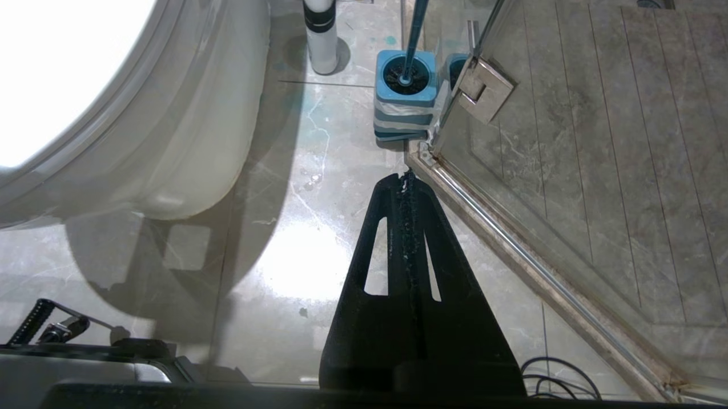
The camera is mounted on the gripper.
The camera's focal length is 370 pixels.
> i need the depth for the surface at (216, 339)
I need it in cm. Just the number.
61.4
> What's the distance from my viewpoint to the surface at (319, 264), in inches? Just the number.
25.7
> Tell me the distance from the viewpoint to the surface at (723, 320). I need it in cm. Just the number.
44.3
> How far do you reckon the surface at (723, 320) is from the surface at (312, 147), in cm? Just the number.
66.3
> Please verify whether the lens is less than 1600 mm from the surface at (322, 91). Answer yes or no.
Yes
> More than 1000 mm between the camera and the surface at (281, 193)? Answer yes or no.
No
